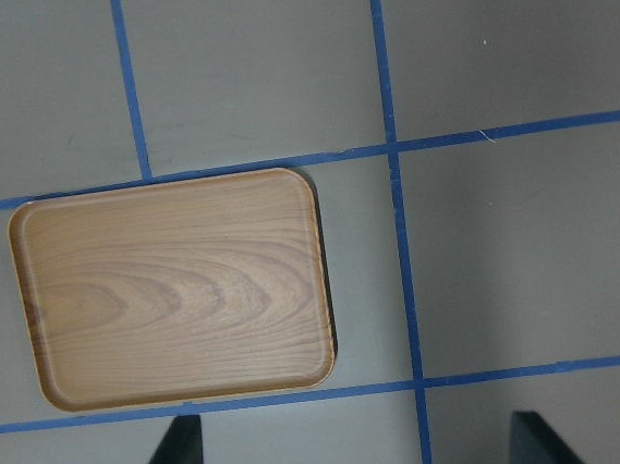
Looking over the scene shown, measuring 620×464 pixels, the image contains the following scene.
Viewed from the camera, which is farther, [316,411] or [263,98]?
[316,411]

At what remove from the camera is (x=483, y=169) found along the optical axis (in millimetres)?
488

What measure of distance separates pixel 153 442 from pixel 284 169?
0.325 metres

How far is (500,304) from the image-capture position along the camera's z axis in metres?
0.502

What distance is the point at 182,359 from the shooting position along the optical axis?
524mm

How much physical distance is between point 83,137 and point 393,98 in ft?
1.008

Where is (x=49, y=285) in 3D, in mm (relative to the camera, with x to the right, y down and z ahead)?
(-269, 56, 522)

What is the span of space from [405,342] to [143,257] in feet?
0.921

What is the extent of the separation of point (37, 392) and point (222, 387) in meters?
0.201

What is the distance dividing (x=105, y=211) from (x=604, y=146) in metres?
0.491

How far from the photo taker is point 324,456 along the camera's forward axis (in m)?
0.530

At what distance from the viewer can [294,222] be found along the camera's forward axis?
50.1 centimetres

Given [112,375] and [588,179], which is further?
[112,375]

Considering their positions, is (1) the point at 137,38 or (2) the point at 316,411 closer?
(1) the point at 137,38

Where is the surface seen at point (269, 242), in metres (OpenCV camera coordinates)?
(-0.040, 0.010, 0.505)

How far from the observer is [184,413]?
547mm

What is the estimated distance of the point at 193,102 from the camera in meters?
0.496

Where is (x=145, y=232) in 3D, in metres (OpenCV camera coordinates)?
(-0.166, 0.001, 0.511)

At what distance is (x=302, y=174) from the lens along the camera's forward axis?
0.498 meters

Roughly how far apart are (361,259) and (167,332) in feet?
0.701

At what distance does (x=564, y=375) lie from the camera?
507mm
